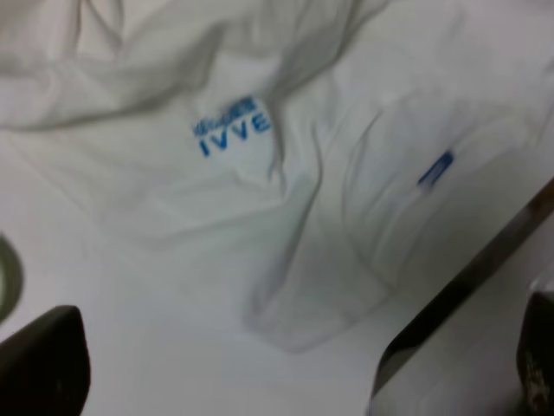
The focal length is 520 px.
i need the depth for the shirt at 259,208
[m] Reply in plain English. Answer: The camera is separated from the shirt at 259,208 by 0.344 m.
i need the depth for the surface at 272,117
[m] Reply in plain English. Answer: The camera is separated from the surface at 272,117 by 0.335 m.
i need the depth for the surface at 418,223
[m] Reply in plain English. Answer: The camera is separated from the surface at 418,223 by 0.370 m.
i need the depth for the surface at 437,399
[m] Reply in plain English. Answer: The camera is separated from the surface at 437,399 by 0.358 m.
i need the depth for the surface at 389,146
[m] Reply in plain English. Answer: The camera is separated from the surface at 389,146 by 0.370 m.
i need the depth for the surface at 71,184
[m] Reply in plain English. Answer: The camera is separated from the surface at 71,184 by 0.323 m.
